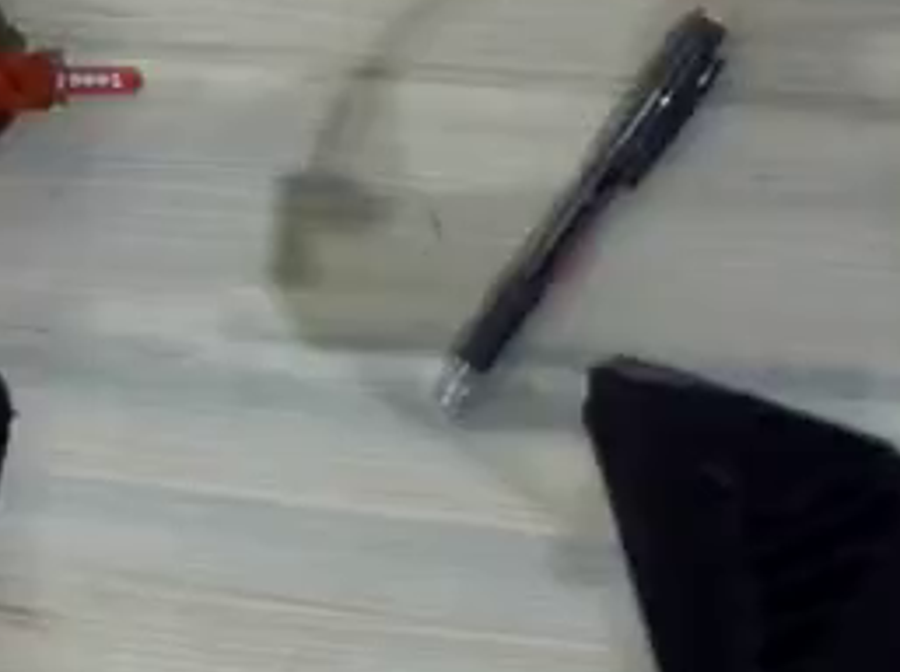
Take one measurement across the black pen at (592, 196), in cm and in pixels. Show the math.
Actual size ≈ 14.5 cm
Endpoints: (441, 408), (716, 24)
Size in the image = sqrt((716 - 441)^2 + (408 - 24)^2) = 472 px
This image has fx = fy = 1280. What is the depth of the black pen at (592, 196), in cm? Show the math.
Depth = focal length * actual size / size in the image = 1280 * 14.5 / 472 = 39.3 cm
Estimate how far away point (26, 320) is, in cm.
43.5
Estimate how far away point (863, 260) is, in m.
0.39
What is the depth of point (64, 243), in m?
0.43
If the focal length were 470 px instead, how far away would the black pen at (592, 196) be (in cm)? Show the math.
Depth = focal length * actual size / size in the image = 470 * 14.5 / 472 = 14.4 cm
